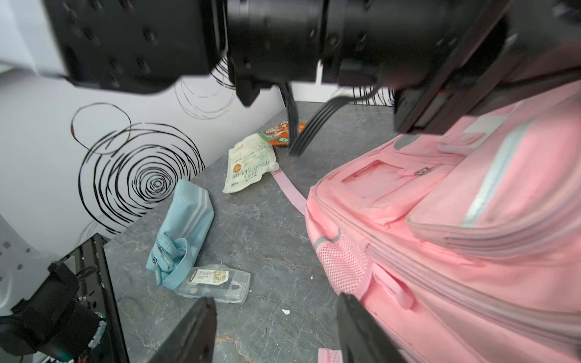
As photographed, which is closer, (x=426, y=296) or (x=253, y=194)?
(x=426, y=296)

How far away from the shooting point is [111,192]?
598mm

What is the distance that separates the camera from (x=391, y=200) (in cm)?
26.9

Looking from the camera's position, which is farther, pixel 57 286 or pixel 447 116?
pixel 57 286

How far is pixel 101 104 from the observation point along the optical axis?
0.538m

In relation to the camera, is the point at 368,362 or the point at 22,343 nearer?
the point at 368,362

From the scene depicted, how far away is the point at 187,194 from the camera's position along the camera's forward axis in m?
0.486

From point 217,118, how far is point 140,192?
0.307 m

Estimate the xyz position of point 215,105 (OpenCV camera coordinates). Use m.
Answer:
(-0.242, -0.228, 0.732)

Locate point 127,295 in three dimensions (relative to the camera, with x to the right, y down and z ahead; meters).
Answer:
(-0.297, 0.192, 0.417)

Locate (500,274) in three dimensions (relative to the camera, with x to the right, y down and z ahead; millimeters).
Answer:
(147, 61, 181)

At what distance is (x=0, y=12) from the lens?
94 mm

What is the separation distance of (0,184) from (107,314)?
1.222ft

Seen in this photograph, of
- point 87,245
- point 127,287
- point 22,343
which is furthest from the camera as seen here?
point 87,245

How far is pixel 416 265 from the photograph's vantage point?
0.216 meters

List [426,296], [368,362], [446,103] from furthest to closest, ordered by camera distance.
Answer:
[426,296], [446,103], [368,362]

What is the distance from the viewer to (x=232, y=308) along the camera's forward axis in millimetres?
342

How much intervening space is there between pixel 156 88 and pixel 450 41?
14.2 cm

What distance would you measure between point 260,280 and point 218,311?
2.83 inches

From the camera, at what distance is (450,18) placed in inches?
4.11

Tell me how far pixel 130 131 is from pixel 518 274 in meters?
0.737

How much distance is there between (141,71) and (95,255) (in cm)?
60.7

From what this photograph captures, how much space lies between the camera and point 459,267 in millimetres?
199
